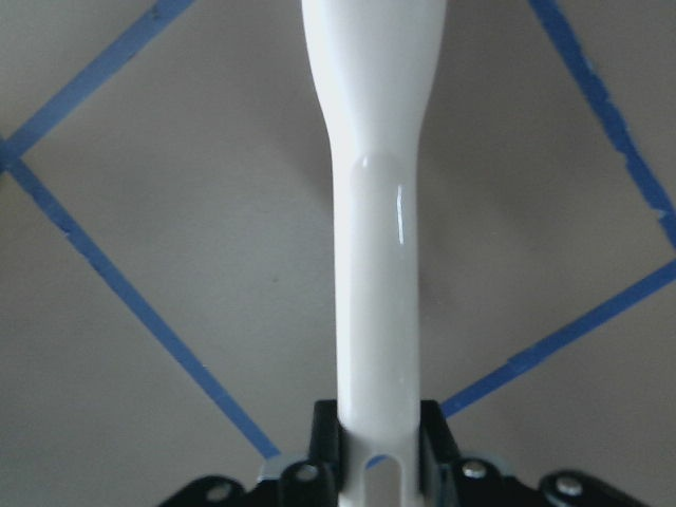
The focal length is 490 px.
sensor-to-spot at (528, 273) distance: 237 millimetres
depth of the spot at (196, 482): 105 millimetres
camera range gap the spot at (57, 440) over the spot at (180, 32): 61 millimetres
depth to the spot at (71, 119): 218 millimetres
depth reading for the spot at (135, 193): 227 millimetres
